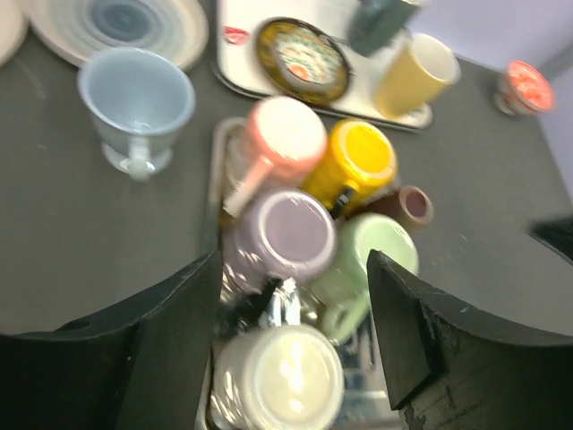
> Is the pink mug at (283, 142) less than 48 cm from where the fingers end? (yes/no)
Yes
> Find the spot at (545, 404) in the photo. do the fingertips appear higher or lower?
Higher
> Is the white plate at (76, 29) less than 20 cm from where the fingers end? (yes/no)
No
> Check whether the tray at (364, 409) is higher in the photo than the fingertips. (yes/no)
No
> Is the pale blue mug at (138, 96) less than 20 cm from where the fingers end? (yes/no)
No
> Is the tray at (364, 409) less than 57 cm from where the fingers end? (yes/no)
Yes
